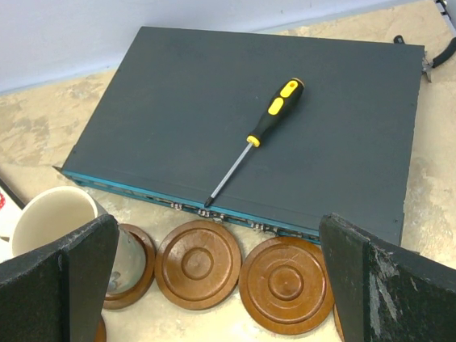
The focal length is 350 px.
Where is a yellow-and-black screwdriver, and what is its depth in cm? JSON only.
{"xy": [285, 98], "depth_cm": 43.5}
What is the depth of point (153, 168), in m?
0.462
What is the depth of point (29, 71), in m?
0.655
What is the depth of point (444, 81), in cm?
47.9
